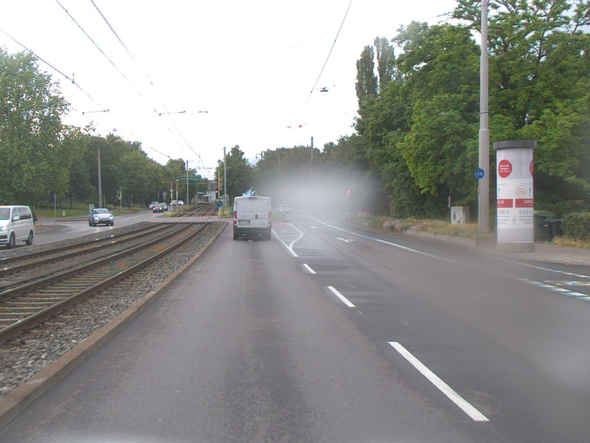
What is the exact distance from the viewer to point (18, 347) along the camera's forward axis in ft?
26.6

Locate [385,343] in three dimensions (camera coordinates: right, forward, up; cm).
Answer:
(114, 827, -146)

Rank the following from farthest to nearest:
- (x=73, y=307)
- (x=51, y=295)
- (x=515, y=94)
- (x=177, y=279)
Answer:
(x=515, y=94) → (x=177, y=279) → (x=51, y=295) → (x=73, y=307)

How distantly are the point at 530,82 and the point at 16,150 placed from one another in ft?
148

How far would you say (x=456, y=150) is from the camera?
39.9 metres

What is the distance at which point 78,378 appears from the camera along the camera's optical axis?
20.4ft

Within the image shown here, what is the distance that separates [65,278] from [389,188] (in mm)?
48296

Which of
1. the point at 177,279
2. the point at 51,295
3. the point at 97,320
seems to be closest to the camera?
the point at 97,320

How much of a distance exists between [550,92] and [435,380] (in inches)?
1359

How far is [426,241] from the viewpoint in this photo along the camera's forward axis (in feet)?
112

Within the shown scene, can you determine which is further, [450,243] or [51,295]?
[450,243]

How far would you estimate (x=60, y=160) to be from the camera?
209 ft

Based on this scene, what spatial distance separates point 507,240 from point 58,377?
2296cm

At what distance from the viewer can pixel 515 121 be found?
39225 mm

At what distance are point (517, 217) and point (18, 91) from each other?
5130 centimetres

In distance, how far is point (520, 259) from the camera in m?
23.3

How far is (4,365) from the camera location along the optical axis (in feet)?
23.3

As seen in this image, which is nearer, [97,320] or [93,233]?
[97,320]

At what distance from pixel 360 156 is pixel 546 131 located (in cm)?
2892

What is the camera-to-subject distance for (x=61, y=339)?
8.11 meters

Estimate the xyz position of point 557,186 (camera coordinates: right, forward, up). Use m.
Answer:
(16.55, 41.95, 2.11)

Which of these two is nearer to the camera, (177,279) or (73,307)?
(73,307)

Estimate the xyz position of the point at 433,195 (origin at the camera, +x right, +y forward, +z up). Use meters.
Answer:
(10.57, 50.26, 1.93)
